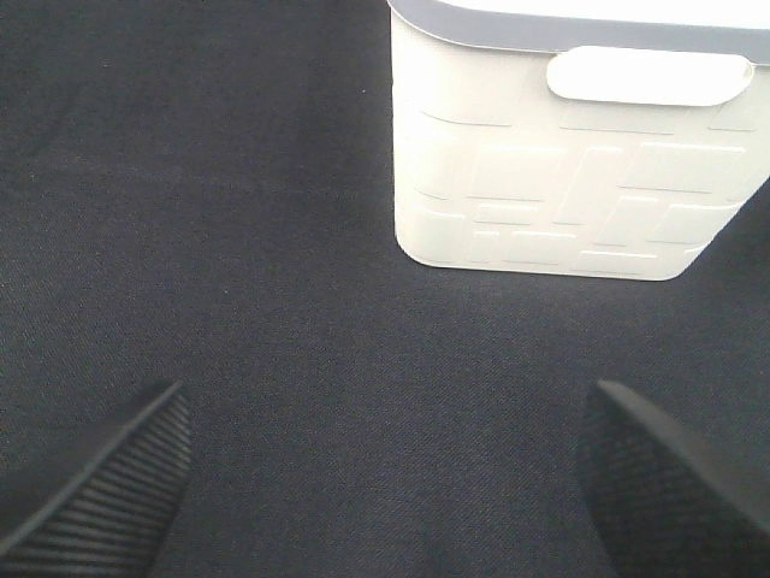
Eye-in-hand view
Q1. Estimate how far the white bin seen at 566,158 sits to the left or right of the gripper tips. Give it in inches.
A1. Should be 4.0 inches to the right.

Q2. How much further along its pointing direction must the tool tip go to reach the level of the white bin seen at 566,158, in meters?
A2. The white bin seen at 566,158 is 0.220 meters ahead.

